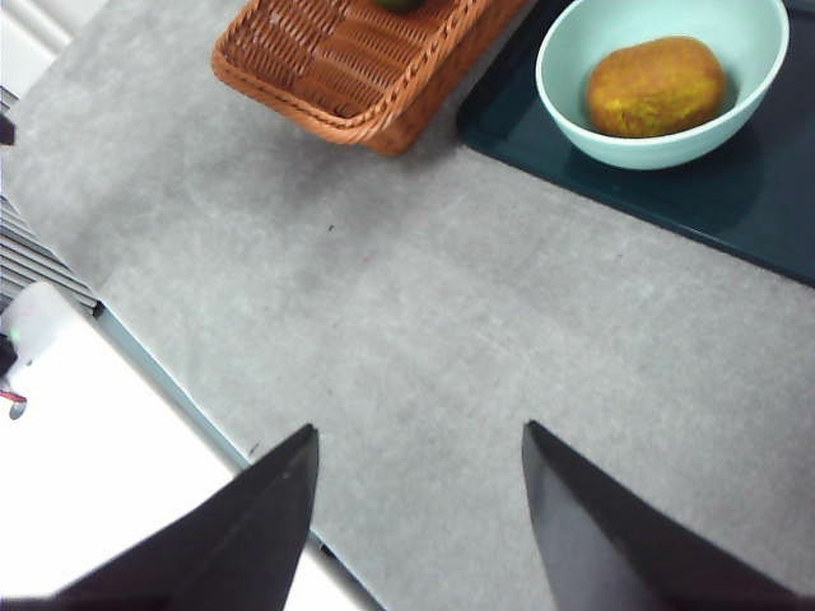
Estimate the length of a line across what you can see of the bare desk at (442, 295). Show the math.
True span ≈ 24.8 cm
Edges: (322, 530), (508, 167)
Span in pixels = sqrt((508 - 322)^2 + (530 - 167)^2) = 408 px
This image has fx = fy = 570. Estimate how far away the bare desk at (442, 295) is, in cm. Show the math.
Depth = focal length * true span / span in pixels = 570 * 24.8 / 408 = 34.6 cm
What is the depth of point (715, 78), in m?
0.297
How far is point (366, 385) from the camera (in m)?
0.348
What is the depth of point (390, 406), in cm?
33.6
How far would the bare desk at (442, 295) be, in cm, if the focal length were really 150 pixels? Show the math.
Depth = focal length * true span / span in pixels = 150 * 24.8 / 408 = 9.1 cm
